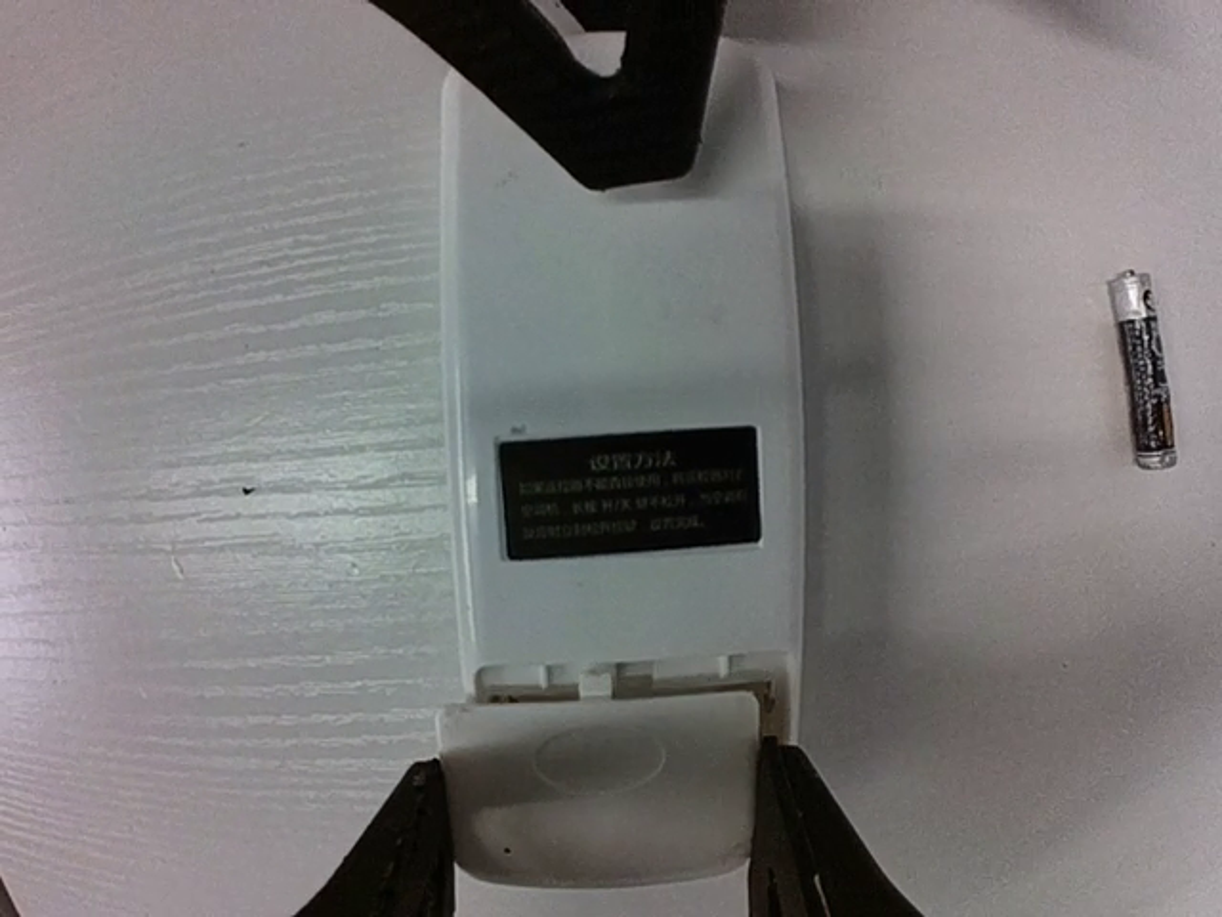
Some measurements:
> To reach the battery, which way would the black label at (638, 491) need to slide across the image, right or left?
Right.
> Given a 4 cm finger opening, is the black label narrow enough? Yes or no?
Yes.
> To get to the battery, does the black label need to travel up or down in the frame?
Up.
